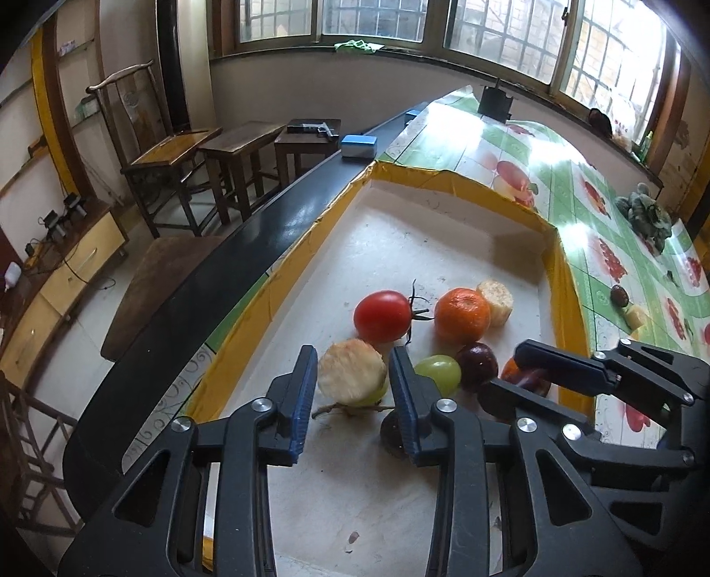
Prompt: Depth reading at the point at [345, 172]?
Response: 284 mm.

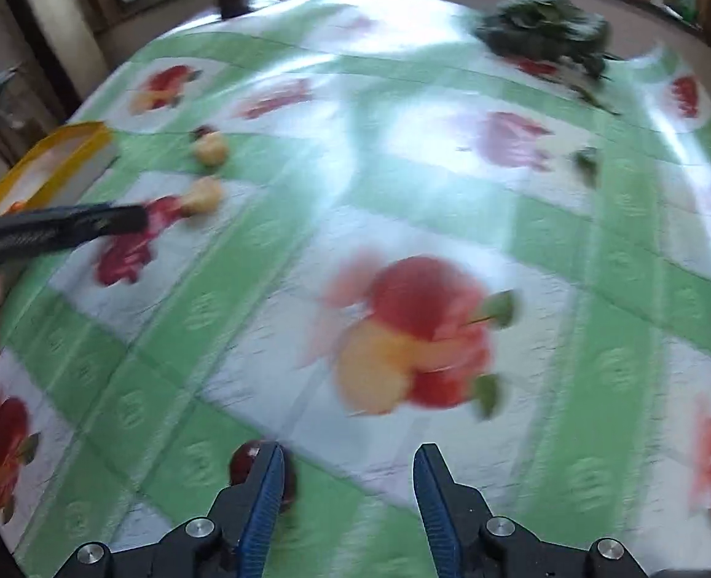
Prompt: Depth reading at the point at [242, 364]?
Response: 171 mm.

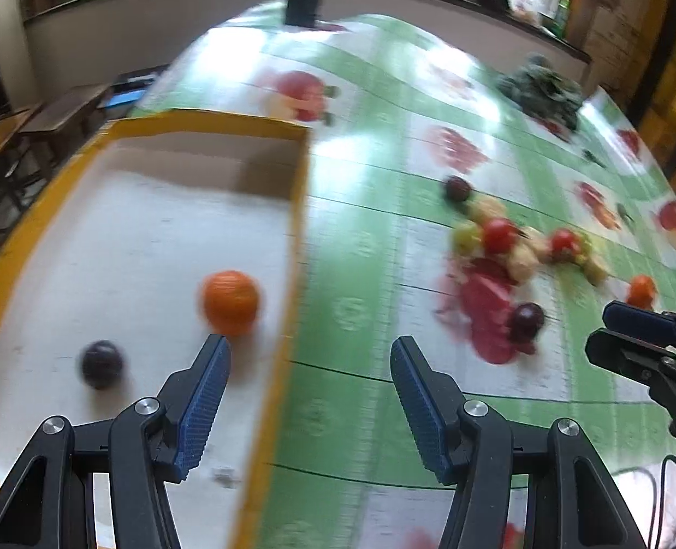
Prompt: Depth reading at the point at [155, 6]?
Response: 906 mm.

